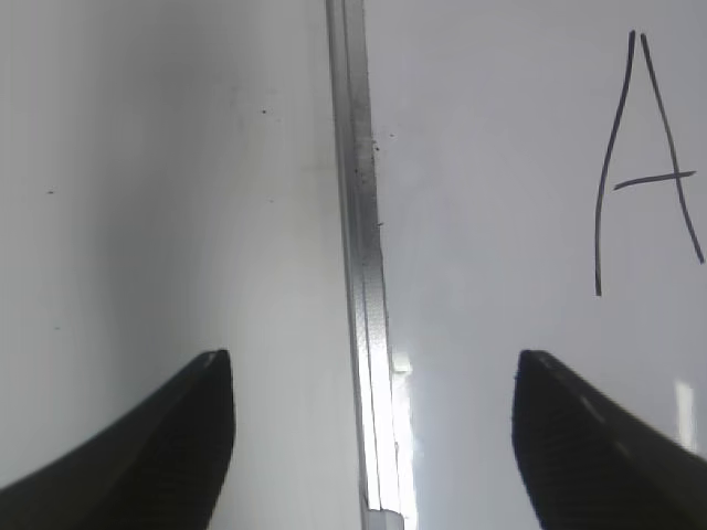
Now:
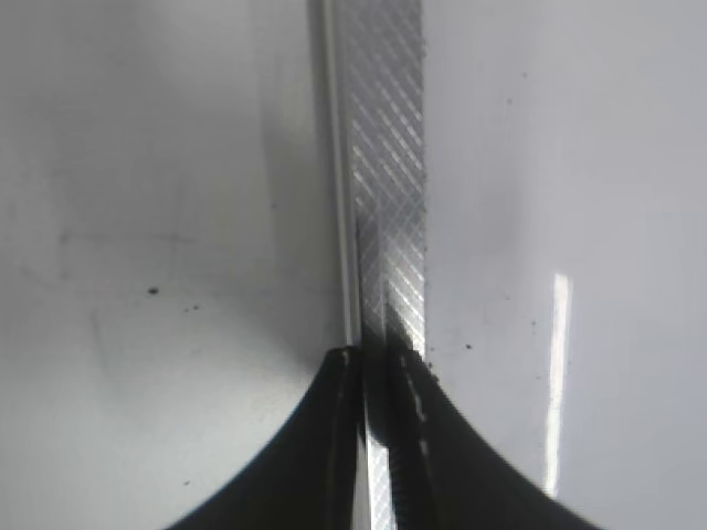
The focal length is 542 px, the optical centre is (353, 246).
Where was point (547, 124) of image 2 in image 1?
[422, 56]
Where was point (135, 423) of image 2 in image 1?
[255, 171]
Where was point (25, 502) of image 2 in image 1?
[211, 200]
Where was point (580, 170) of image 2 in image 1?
[440, 76]
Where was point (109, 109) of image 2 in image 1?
[258, 51]
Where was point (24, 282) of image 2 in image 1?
[224, 109]
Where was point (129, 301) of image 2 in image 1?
[258, 120]
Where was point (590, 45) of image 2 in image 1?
[437, 27]
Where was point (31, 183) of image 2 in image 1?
[230, 74]
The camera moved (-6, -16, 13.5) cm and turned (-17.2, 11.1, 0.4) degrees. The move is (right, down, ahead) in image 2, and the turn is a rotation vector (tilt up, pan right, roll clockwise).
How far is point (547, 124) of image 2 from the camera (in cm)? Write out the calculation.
In image 1: (422, 56)
Lens distortion: small
With the camera's turn undone = (422, 56) rotated by (17.2, -11.1, -0.4) degrees = (316, -154)
Shift in y = -154 - 124 = -278 px
Pixels from centre = -154 - 246 = -400 px
Depth = (focal length * move down - pixels from centre * move ahead) / shift = (542 * (-16) - (-400) * 13.5) / (-278) = (-8672 - (-5400)) / (-278) = -3272 / (-278) = 11.8 cm
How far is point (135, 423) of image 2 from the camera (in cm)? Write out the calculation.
In image 1: (255, 171)
Lens distortion: small
With the camera's turn undone = (255, 171) rotated by (17.2, -11.1, -0.4) degrees = (123, -17)
Shift in y = -17 - 423 = -440 px
Pixels from centre = -17 - 246 = -263 px
Depth = (focal length * move down - pixels from centre * move ahead) / shift = (542 * (-16) - (-263) * 13.5) / (-440) = (-8672 - (-3550.5)) / (-440) = -5121.5 / (-440) = 11.6 cm
